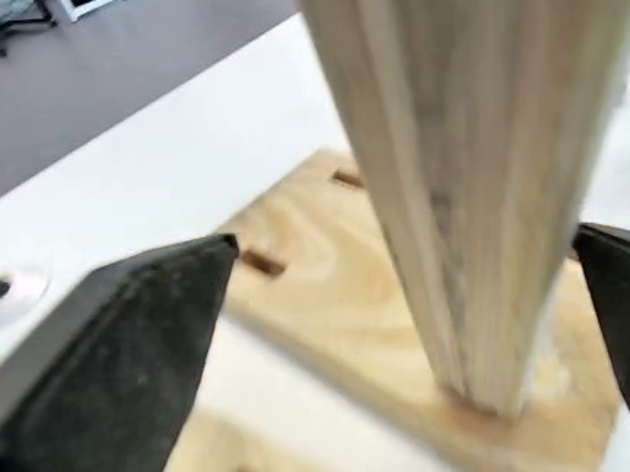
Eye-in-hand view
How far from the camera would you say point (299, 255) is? 23.2cm
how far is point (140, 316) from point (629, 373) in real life 8.1cm
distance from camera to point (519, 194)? 7.0cm
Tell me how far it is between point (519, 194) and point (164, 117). 45.4cm
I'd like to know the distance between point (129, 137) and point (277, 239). 27.7cm
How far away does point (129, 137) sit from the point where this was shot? 45.3cm
